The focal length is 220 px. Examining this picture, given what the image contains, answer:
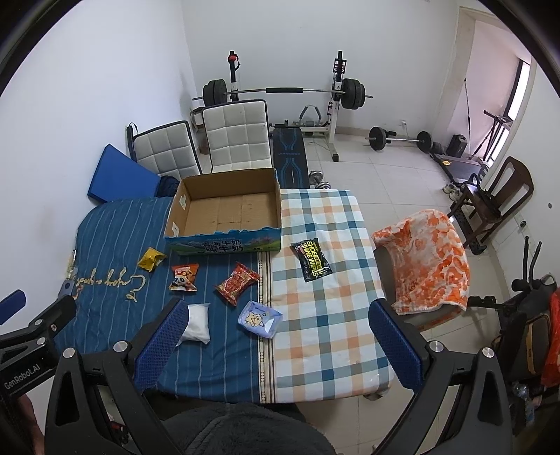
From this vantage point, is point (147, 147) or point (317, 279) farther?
point (147, 147)

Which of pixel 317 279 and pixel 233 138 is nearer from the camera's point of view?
pixel 317 279

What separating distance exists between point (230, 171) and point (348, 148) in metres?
1.953

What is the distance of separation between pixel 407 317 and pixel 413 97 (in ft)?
8.437

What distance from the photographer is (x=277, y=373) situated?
45.4 cm

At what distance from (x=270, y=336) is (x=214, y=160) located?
3.836ft

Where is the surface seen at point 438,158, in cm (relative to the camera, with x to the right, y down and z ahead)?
(216.4, -107.9, 216.8)

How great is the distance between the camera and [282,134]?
1.946 meters

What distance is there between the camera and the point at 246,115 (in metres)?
1.125

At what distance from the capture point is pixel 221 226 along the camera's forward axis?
0.702 metres

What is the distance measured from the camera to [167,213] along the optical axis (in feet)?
2.398

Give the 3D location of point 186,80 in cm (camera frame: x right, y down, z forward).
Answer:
(-89.8, -152.5, 153.1)

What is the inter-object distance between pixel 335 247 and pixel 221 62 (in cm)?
211.7

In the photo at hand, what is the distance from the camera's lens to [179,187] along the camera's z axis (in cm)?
67.5

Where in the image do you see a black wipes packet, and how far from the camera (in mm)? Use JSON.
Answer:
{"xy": [310, 259], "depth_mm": 621}

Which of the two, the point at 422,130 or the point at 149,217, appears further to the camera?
the point at 422,130

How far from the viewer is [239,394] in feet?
1.384

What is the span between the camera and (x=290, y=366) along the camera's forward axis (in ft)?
1.525

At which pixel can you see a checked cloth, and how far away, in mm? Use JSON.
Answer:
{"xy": [326, 315], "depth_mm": 541}
